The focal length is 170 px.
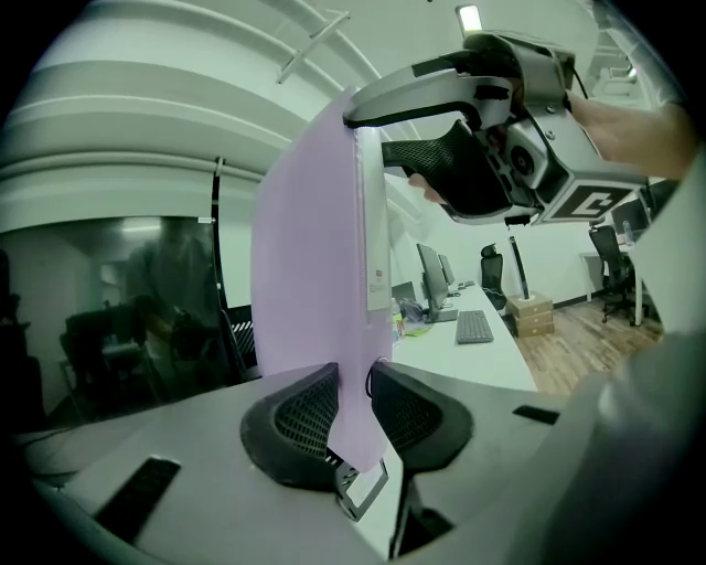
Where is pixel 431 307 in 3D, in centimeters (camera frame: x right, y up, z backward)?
(44.8, -14.5, -90.6)

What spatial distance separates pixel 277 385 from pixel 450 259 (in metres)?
2.854

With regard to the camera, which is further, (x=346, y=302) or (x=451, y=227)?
(x=451, y=227)

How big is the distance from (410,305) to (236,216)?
1.058 metres

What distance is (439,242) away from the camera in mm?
2494

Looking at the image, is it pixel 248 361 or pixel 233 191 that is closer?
pixel 248 361

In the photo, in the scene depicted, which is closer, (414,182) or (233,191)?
(414,182)

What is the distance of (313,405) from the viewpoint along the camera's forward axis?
7.9 cm

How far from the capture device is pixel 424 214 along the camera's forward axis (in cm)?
258.7

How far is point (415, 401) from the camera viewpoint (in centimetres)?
6.6

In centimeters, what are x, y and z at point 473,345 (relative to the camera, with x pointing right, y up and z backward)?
(42.0, -22.4, -49.1)

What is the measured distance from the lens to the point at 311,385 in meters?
0.079

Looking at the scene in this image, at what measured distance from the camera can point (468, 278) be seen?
2.289 meters

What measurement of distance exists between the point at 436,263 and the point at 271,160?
3.696ft

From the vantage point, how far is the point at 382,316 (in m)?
0.111

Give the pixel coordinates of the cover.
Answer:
(314, 276)

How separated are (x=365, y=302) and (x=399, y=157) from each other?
126mm

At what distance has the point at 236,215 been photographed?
64.4cm
